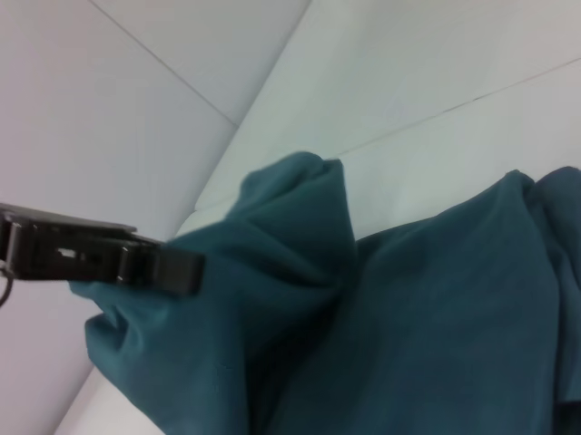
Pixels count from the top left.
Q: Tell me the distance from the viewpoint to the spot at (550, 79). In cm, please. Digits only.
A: 41.8
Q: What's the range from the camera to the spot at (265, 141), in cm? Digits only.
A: 88.0
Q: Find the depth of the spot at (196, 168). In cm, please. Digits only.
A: 101.2
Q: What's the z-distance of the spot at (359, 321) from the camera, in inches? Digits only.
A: 15.5
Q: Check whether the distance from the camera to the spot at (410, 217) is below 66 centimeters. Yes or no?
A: Yes.
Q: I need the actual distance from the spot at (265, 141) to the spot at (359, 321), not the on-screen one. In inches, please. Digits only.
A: 21.0
